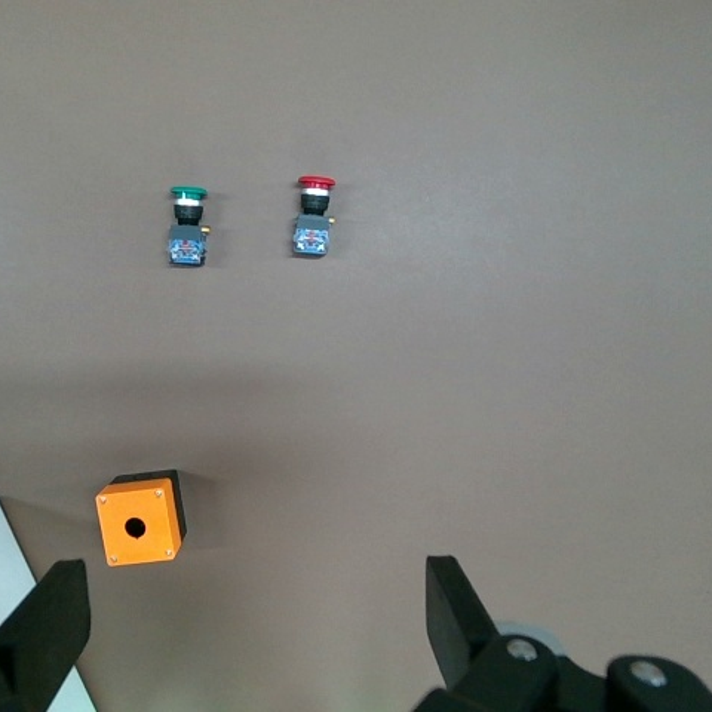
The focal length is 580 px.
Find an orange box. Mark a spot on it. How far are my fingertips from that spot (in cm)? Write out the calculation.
Where the fingertips would meet: pixel (258, 567), depth: about 16.4 cm
Orange box: pixel (141, 522), depth: about 60.3 cm
Ahead = object depth - fingertip depth = 60.3 - 16.4 = 43.9 cm
Right of the fingertips: about -15.2 cm
Down from the fingertips: about 11.4 cm
Distance = sqrt(ahead^2 + right^2 + down^2) = sqrt(43.9^2 + (-15.2)^2 + 11.4^2) = 47.8 cm
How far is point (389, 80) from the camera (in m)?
0.59
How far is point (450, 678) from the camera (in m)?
0.13
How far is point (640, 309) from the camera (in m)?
0.61
